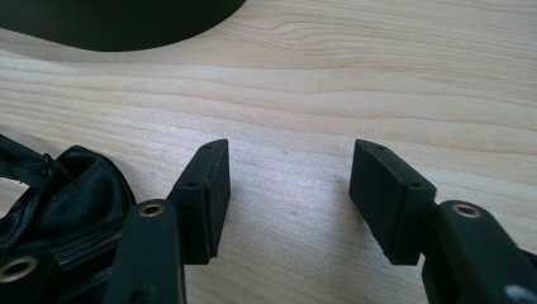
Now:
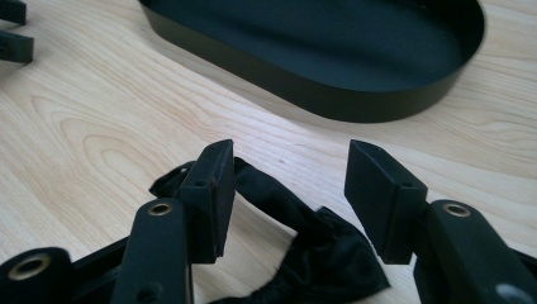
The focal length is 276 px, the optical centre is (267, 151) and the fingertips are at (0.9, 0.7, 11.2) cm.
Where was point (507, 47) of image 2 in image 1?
out of view
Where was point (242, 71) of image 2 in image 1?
out of view
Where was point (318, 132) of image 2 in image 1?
[89, 68]
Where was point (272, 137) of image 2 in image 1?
[26, 84]
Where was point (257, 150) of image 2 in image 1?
[3, 102]
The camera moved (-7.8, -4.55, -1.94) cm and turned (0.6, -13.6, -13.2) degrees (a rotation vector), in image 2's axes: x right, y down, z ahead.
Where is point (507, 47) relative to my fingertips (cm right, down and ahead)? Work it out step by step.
Match in image 1: out of view, so can't triangulate
Estimated depth ≈ 20.5 cm
Right of the camera = (x − centre x) × depth ÷ focal length = (507 − 267) × 20.5 ÷ 276 = 17.8 cm
Down from the camera = (y − centre y) × depth ÷ focal length = (47 − 151) × 20.5 ÷ 276 = -7.7 cm
Offset = (right, down, depth) − fingertips = (17.8, -7.7, 20.5) − (0.9, 0.7, 11.2) = (16.9, -8.4, 9.3) cm
If I closed now, would that point be between the fingertips? no
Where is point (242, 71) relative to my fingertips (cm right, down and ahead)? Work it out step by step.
Match in image 1: out of view, so can't triangulate
Estimated depth ≈ 20.2 cm
Right of the camera = (x − centre x) × depth ÷ focal length = (242 − 267) × 20.2 ÷ 276 = -1.8 cm
Down from the camera = (y − centre y) × depth ÷ focal length = (71 − 151) × 20.2 ÷ 276 = -5.9 cm
Offset = (right, down, depth) − fingertips = (-1.8, -5.9, 20.2) − (0.9, 0.7, 11.2) = (-2.7, -6.6, 9.0) cm
If I closed now, would that point be between the fingertips? no
